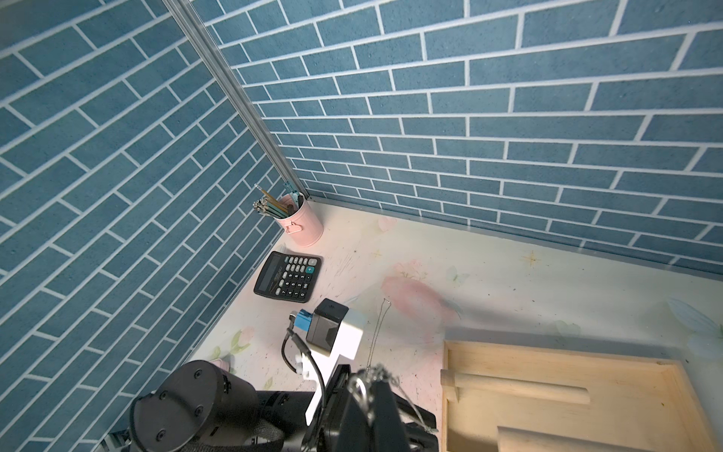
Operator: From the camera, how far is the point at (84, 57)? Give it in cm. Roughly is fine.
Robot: Approx. 43 cm
